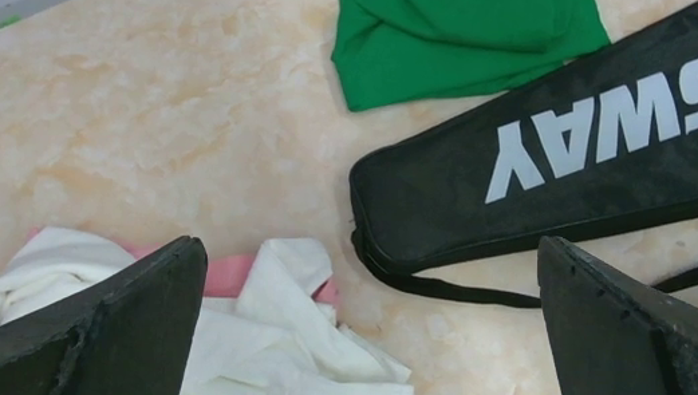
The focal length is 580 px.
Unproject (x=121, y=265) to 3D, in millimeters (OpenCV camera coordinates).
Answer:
(-148, 44, 382)

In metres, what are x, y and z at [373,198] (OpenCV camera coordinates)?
(0.017, 0.001, 0.408)

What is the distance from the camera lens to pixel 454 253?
39.8 cm

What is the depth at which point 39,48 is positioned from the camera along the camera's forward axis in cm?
49.1

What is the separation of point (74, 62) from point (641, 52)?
1.487ft

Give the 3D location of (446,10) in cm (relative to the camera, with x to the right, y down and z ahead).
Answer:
(7.5, -14.3, 43.5)

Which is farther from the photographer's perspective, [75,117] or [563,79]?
[75,117]

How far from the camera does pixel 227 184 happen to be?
446 millimetres

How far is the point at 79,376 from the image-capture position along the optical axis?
8.9 centimetres

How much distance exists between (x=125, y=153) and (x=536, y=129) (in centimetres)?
31.4

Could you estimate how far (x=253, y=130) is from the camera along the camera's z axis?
456mm

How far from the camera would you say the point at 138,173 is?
1.487 ft

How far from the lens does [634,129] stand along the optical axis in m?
0.406

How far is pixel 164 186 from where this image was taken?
44.9 centimetres

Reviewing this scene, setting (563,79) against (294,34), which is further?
(294,34)

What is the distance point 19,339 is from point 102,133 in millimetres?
415

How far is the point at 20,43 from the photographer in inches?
19.45

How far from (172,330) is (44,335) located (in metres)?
0.044

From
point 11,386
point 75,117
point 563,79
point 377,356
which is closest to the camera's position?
point 11,386

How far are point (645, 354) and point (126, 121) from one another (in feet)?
1.464

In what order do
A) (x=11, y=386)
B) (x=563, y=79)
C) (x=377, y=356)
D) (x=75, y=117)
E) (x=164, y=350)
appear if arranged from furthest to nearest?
(x=75, y=117), (x=563, y=79), (x=377, y=356), (x=164, y=350), (x=11, y=386)

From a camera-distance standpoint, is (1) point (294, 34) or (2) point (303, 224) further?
(1) point (294, 34)

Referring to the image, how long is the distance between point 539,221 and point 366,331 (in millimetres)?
143
